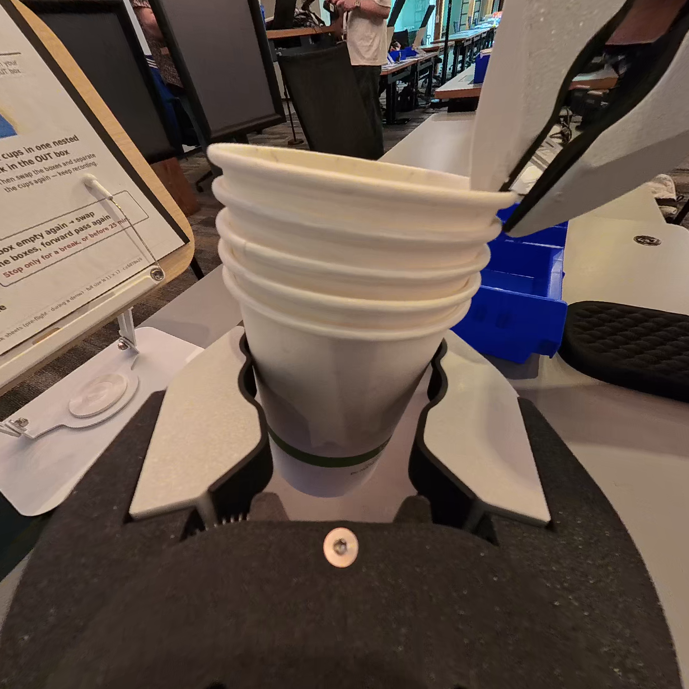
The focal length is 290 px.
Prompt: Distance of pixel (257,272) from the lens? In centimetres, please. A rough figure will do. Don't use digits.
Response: seven centimetres

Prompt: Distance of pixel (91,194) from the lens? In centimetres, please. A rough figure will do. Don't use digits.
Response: twenty-five centimetres

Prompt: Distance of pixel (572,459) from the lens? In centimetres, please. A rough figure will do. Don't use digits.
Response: seven centimetres

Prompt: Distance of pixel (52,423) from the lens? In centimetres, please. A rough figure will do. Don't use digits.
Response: thirty-three centimetres

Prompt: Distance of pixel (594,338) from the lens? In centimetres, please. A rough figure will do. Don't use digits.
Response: thirty-three centimetres

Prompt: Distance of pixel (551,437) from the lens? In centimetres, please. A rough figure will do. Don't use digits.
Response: eight centimetres

